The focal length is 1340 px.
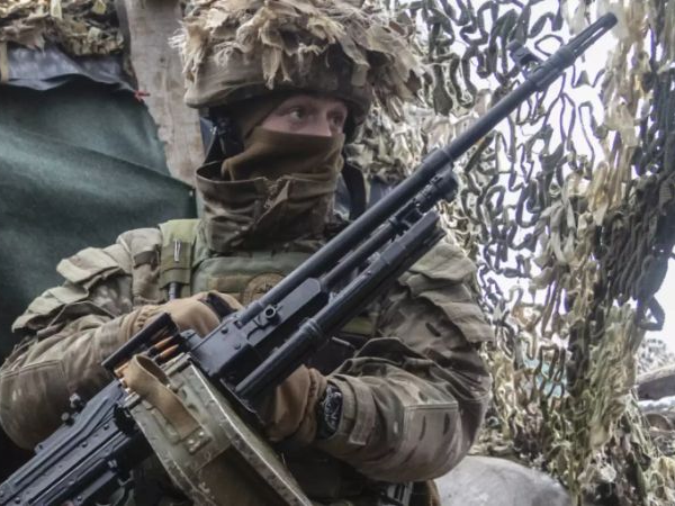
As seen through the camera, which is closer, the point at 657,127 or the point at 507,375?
the point at 657,127

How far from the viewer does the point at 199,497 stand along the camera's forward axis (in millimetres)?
2028

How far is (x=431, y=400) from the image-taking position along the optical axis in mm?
2291

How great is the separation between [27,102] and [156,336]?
69.5 inches

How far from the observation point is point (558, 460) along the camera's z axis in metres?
3.84

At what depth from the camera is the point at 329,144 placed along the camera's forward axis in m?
2.49

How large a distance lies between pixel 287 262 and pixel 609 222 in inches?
50.4

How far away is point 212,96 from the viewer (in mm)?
2542

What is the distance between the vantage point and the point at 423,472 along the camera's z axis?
2.33 m

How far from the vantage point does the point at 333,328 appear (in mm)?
2199

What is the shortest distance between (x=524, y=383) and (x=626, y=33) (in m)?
1.12

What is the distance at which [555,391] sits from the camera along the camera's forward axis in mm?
3875

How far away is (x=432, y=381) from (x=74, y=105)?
1778 mm

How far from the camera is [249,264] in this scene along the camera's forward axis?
2518mm

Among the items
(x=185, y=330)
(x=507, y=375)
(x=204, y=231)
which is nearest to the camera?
(x=185, y=330)

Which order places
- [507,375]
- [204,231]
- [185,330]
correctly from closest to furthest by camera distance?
[185,330] → [204,231] → [507,375]

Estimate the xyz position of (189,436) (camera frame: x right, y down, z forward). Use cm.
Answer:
(-22, 28, 202)

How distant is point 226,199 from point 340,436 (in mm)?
568

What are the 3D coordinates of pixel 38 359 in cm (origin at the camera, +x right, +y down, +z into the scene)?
(-53, 19, 236)

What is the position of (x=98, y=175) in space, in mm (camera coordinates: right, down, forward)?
(-656, -212, 3661)

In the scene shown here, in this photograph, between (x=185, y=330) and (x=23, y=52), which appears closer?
(x=185, y=330)

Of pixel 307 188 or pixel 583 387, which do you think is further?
pixel 583 387

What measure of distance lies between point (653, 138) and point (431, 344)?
1.22 metres
